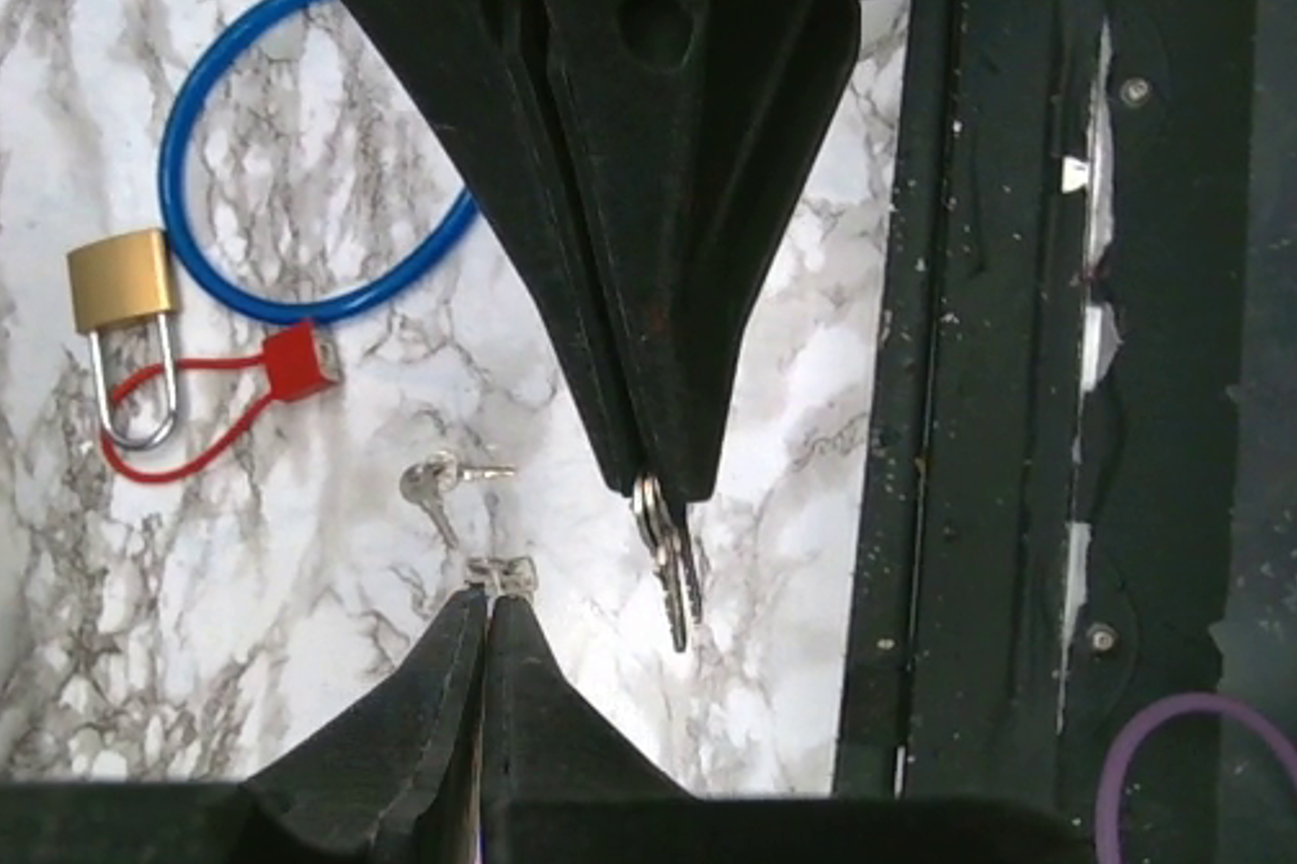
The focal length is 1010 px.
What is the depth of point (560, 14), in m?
0.11
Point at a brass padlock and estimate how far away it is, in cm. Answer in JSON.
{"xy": [122, 282], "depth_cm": 52.5}
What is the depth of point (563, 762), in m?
0.09
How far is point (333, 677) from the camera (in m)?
0.50
